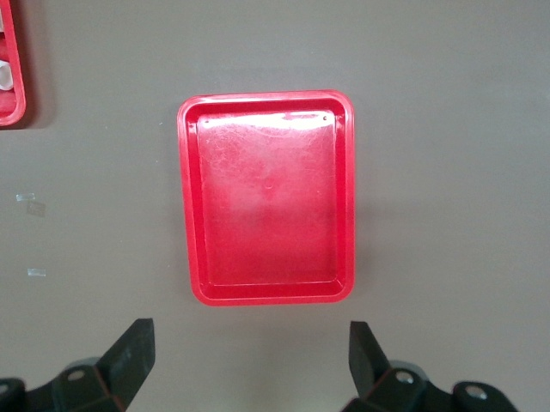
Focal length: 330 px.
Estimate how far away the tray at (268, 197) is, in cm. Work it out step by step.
True size ≈ 32.9 cm
Edge pixels: (264, 93), (274, 303)
Size in pixels = √((274 − 264)² + (303 − 93)²) = 210 px
Distance from the camera = focal length × true size / size in pixels = 330 × 32.9 / 210 = 51.7 cm
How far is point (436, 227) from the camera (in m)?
0.547
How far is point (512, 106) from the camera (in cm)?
51.4
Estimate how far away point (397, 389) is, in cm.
9.9
